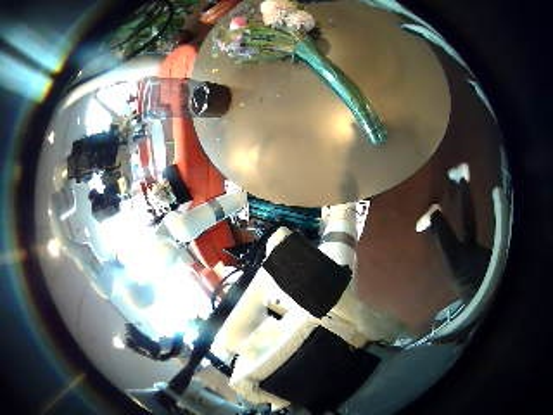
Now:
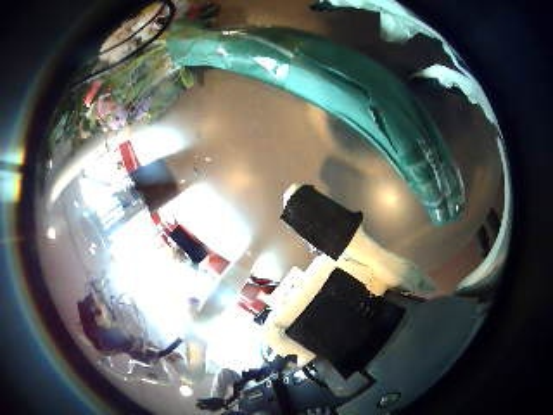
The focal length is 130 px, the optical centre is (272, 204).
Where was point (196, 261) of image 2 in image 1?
[179, 201]
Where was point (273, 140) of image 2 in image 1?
[316, 98]
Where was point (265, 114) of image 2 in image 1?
[317, 89]
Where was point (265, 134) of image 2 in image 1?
[314, 95]
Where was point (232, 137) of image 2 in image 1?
[298, 91]
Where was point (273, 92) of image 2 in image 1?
[324, 83]
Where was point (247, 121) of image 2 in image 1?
[309, 88]
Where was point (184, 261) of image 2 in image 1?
[164, 201]
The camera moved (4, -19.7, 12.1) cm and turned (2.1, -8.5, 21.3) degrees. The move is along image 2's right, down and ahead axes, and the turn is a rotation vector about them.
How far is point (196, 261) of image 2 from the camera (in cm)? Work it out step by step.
Same point in image 1: (179, 201)
Lens distortion: too large to triangulate
Estimated depth ≈ 88.9 cm
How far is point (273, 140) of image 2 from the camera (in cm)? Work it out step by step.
Same point in image 1: (316, 98)
Lens distortion: too large to triangulate
Estimated depth ≈ 10.9 cm
